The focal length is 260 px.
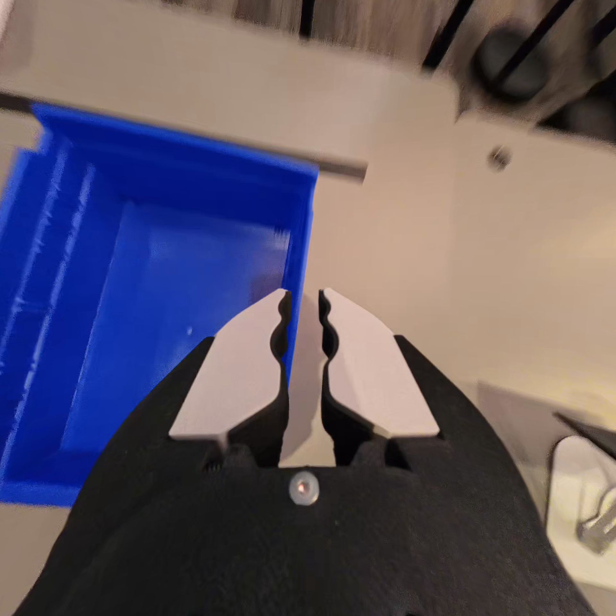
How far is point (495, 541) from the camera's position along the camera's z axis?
1.72 inches

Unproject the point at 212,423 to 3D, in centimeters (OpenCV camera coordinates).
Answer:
(-2.5, 3.0, 6.6)

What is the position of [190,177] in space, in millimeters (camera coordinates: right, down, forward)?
(-109, -120, 239)

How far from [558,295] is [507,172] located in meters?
0.199

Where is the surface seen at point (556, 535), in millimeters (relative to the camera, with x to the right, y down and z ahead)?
(325, 297, 337)

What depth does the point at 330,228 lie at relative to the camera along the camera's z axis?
12.51 inches

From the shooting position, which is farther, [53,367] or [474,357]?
[474,357]

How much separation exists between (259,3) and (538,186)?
1.536 m

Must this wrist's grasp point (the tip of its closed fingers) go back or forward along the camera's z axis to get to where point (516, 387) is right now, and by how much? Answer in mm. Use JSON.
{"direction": "forward", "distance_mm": 212}

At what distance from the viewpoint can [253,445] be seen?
0.071m

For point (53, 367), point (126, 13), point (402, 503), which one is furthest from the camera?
point (126, 13)

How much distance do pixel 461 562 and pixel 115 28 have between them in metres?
0.528

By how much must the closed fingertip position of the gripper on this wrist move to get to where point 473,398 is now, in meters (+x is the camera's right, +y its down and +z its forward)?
(0.224, 0.128, 0.202)

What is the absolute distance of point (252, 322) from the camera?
104mm

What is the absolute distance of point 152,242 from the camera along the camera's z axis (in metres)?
0.285

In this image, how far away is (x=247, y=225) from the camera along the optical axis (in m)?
0.301

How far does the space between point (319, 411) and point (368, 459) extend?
24.5 centimetres

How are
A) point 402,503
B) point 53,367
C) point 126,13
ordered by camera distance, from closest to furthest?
point 402,503 < point 53,367 < point 126,13

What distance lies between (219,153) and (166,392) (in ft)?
0.660

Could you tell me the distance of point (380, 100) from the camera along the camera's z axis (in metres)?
0.349

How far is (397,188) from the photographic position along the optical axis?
33.7cm

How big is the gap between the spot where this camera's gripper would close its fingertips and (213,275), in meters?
0.180

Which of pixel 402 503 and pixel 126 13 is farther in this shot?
pixel 126 13

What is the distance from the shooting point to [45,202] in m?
0.201

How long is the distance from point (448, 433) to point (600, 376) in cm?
50.5

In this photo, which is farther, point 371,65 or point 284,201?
point 371,65

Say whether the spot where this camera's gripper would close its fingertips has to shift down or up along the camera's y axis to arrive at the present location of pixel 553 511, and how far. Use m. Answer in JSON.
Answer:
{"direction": "down", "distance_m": 0.275}
